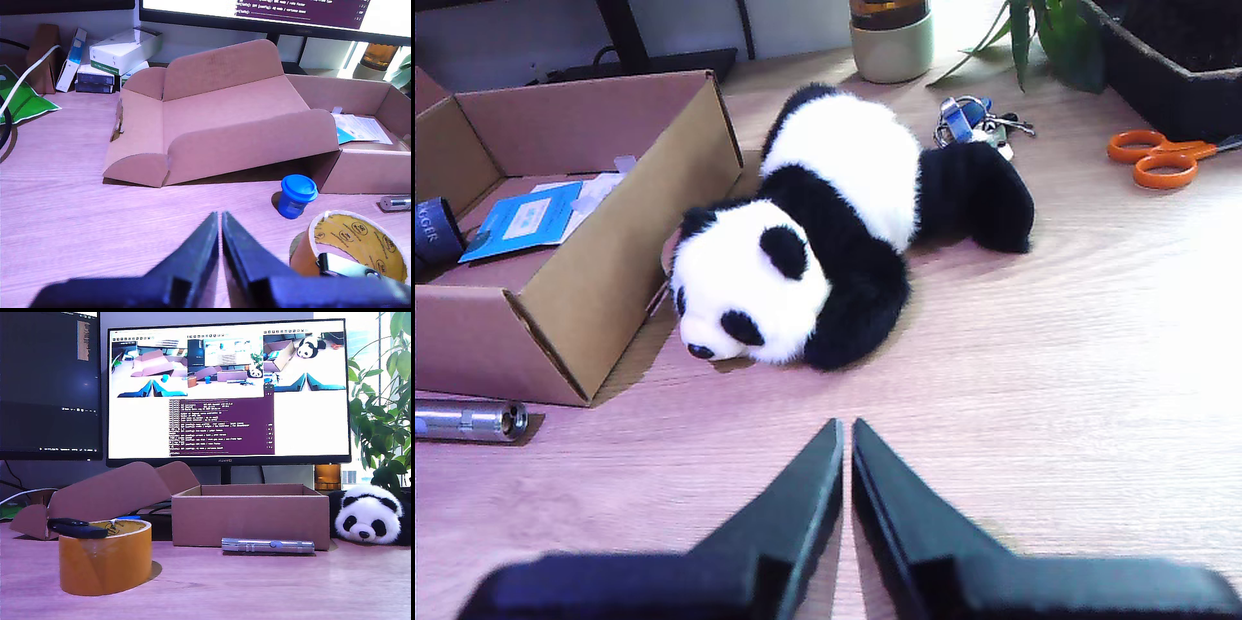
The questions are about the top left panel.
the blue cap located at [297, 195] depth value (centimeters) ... 29.5
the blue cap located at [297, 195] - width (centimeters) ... 3.7
